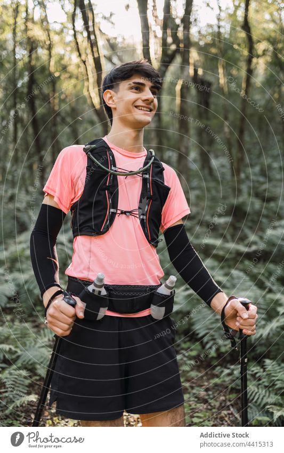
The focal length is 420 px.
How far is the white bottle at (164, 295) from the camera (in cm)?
268.6
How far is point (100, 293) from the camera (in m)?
2.428
